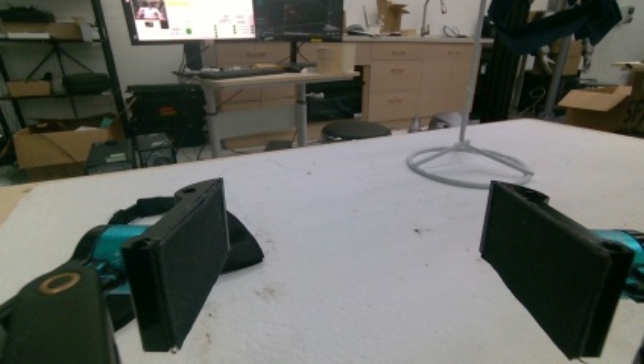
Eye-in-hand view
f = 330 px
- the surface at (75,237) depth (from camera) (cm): 25.1
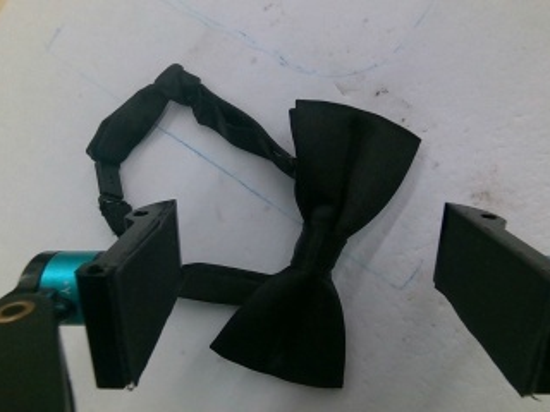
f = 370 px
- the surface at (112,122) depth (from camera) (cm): 16.0
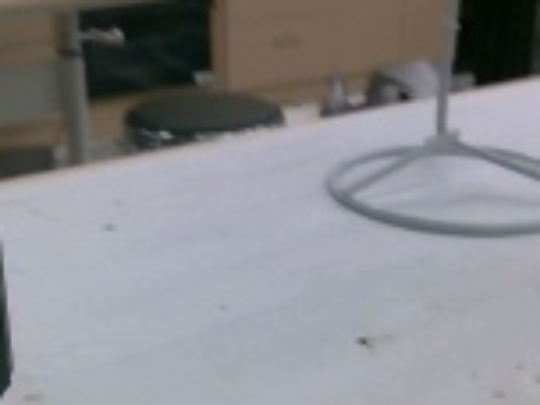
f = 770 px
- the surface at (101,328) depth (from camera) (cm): 28.3
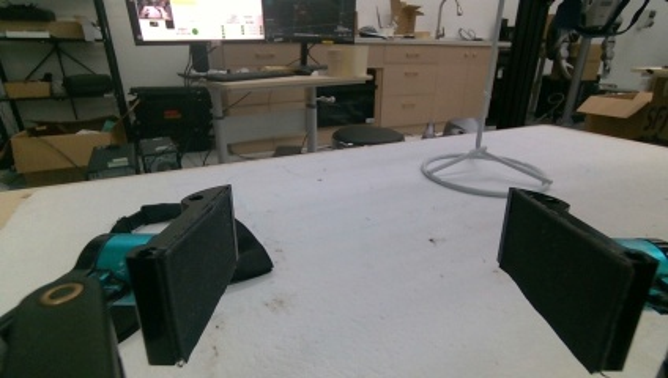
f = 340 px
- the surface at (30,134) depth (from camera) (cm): 201.9
